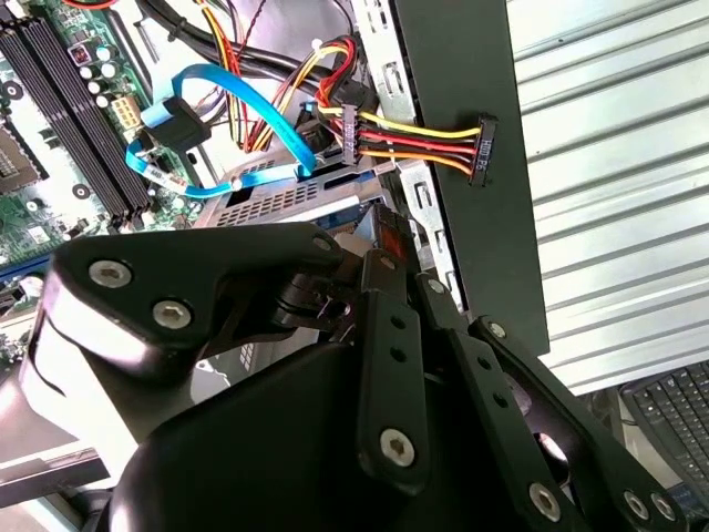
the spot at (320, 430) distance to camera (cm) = 7
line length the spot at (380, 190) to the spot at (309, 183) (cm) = 5
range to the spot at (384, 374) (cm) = 8
